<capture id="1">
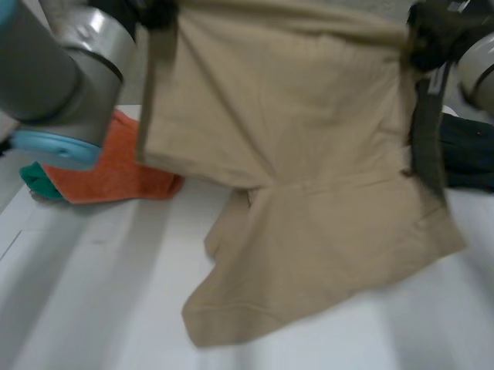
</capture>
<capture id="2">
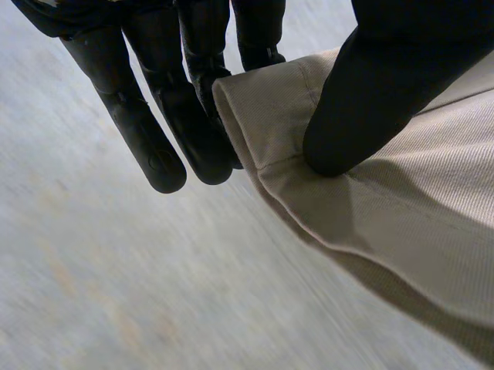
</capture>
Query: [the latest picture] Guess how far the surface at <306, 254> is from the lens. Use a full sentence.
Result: The photo places the surface at <306, 254> at a depth of 57.7cm.
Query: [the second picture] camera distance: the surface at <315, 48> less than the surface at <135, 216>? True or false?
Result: false
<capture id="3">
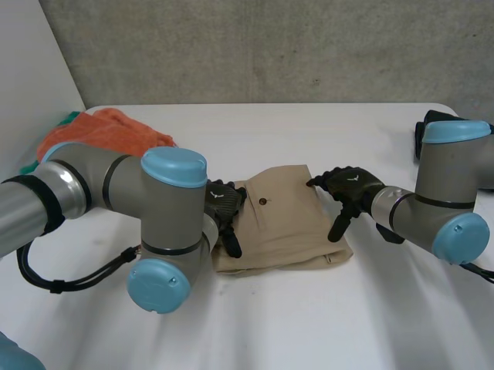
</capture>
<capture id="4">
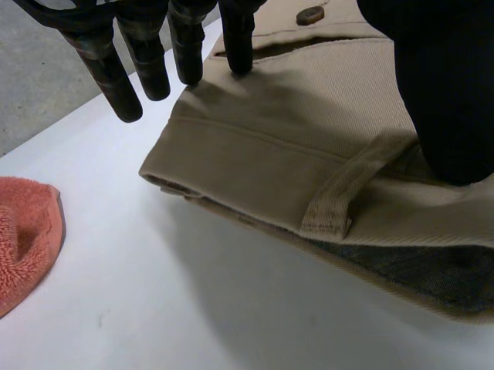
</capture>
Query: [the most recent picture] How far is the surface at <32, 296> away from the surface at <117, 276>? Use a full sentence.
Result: The distance of the surface at <32, 296> from the surface at <117, 276> is about 6.9cm.
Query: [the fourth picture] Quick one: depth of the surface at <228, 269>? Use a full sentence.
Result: The depth of the surface at <228, 269> is 15.8cm.
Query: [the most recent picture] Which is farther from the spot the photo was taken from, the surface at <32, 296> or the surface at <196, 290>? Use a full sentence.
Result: Of the two, the surface at <32, 296> and the surface at <196, 290>, the farther is the surface at <32, 296>.
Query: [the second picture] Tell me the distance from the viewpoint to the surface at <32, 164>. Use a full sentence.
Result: From the lens, the surface at <32, 164> is about 58.8cm away.
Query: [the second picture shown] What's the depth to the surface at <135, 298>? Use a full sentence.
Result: The depth at the surface at <135, 298> is 52.1cm.
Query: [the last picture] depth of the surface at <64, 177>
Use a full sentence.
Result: The estimated depth of the surface at <64, 177> from the camera is 32.8cm.
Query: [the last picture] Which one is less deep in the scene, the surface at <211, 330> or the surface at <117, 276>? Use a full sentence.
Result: Of the surface at <117, 276> and the surface at <211, 330>, the one nearer the lens is the surface at <211, 330>.
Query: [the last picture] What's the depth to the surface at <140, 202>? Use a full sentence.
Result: The distance from the camera to the surface at <140, 202> is 22.8cm.
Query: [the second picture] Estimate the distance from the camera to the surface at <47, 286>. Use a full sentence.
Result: The surface at <47, 286> sits 51.5cm from the camera.
